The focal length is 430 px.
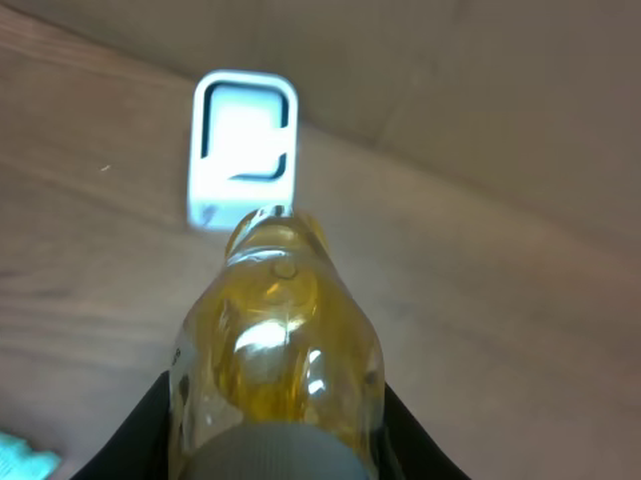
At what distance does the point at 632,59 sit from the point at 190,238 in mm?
367

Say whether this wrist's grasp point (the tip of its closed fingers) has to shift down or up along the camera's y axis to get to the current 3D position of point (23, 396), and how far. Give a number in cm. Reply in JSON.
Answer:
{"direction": "down", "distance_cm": 8.9}

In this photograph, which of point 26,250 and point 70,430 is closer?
point 70,430

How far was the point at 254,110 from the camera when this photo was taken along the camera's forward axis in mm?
360

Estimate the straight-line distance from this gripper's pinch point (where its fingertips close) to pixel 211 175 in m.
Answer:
0.283

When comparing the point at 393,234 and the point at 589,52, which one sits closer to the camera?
the point at 589,52

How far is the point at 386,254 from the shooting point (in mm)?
439

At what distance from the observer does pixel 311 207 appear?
43.6cm

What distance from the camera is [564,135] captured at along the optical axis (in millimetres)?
390

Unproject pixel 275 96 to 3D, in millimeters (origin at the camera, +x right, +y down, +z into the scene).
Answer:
(-38, -122, 364)

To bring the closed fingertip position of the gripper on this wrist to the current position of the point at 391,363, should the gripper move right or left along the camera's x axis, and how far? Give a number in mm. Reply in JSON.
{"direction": "right", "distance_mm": 72}

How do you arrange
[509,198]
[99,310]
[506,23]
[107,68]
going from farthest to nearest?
[509,198]
[107,68]
[99,310]
[506,23]

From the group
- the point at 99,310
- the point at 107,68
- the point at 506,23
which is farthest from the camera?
the point at 107,68

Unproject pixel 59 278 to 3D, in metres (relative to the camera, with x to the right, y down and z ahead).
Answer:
(-0.226, 0.033, 0.356)

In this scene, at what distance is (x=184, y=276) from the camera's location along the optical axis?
0.383m

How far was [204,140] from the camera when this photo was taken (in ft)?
1.151

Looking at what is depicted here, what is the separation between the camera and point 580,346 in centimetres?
45.5

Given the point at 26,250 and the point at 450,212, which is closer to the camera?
the point at 26,250

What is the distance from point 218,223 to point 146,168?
9.5cm

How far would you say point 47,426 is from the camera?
318mm

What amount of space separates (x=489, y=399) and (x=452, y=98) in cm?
27.6

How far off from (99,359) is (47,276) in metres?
0.086

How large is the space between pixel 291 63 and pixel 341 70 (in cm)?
4.7

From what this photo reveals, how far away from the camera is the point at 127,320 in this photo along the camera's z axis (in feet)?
1.175

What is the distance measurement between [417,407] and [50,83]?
0.476m

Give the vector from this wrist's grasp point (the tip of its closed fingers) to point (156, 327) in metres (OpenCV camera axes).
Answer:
(-0.133, 0.041, 0.268)

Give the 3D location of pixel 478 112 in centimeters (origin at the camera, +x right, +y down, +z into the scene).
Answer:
(13.9, -11.3, 39.4)
